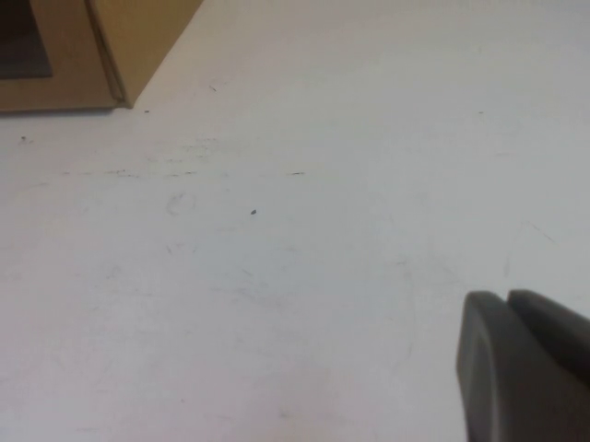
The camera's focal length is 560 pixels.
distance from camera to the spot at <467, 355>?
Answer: Roughly 112mm.
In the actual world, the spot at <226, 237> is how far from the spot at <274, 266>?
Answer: Roughly 42mm.
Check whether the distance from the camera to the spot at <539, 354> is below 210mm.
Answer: Yes.
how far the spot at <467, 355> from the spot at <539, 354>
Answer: Roughly 23mm.
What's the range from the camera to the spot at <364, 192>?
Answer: Roughly 357mm.
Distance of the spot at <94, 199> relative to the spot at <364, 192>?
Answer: Roughly 187mm.
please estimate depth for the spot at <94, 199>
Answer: Roughly 390mm.
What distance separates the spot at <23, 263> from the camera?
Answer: Roughly 346mm.
